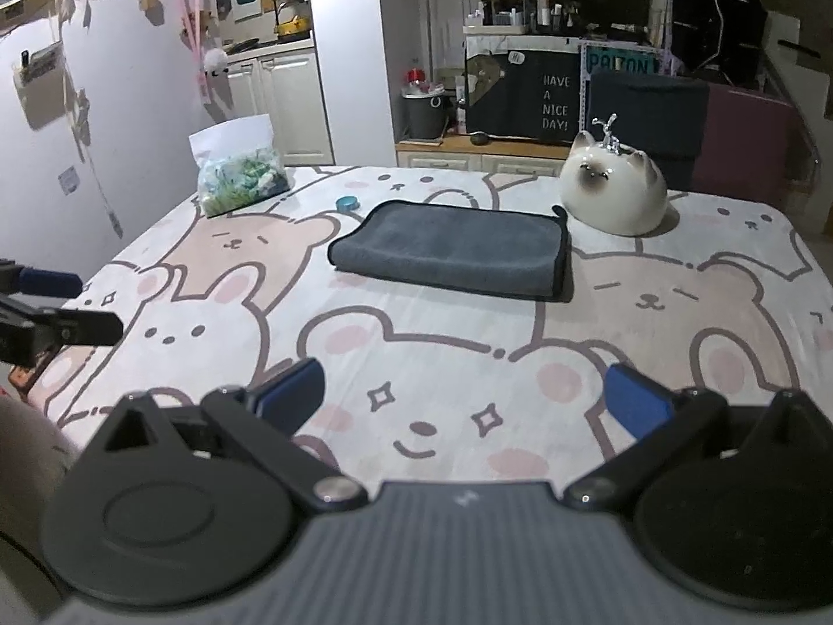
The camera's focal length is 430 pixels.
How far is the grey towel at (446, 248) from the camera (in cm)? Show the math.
Actual size ≈ 30.7 cm
Edge pixels: (331, 244), (567, 254)
Apparent size = √((567 − 331)² + (254 − 244)²) = 236 px
Depth = focal length × actual size ÷ apparent size = 430 × 30.7 ÷ 236 = 55.9 cm
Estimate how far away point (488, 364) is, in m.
0.421
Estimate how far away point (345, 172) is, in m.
0.837
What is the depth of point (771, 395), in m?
0.346
